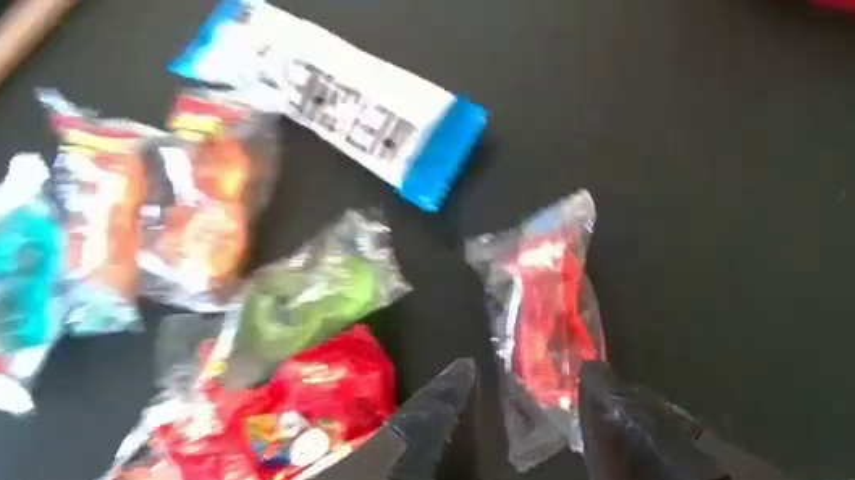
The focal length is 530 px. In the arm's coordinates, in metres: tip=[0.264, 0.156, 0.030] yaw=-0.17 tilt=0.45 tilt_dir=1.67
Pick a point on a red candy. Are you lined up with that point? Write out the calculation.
Red candy: at (532, 427)
Where the gripper would land: (538, 378)
Error right in the image ≈ -0.002 m
Error up in the image ≈ -0.016 m
Image right, in the arm's axes = (cos(yaw), sin(yaw)) = (cos(-0.17), sin(-0.17)) = (0.986, -0.169)
Image up, in the arm's axes = (-sin(yaw), cos(yaw)) = (0.169, 0.986)
Move = error right · image right + error up · image up = -0.002 · (0.986, -0.169) + (-0.016) · (0.169, 0.986) = (-0.005, -0.015) m
Goal = tip + move = (0.264, 0.156) + (-0.005, -0.015) = (0.259, 0.141) m
Distance to move = √((-0.005)² + (-0.015)²) = 0.016 m
Lined up (within 0.02 m)? 0.016 < 0.02, so yes
